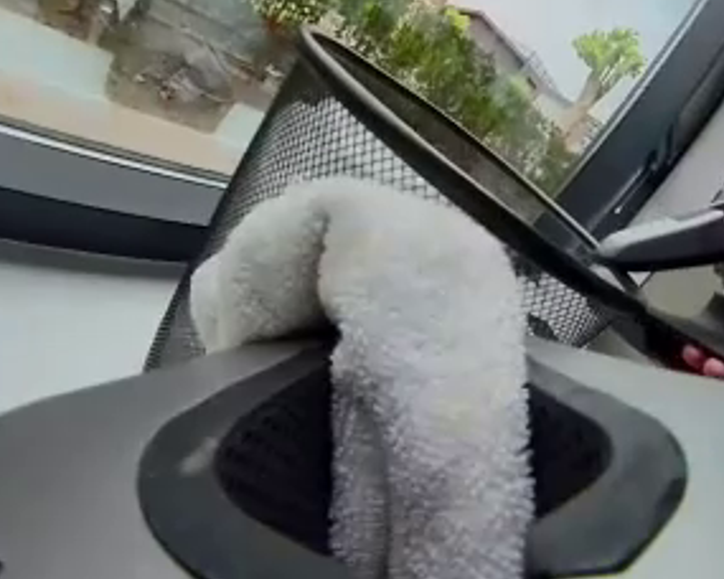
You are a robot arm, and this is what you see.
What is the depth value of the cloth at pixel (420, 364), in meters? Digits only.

0.082

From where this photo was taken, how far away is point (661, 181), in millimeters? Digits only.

1402

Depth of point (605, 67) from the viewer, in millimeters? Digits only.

693

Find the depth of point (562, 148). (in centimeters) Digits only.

85.9

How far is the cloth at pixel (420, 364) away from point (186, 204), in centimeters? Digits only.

35.0

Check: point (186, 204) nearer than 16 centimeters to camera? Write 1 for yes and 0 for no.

0

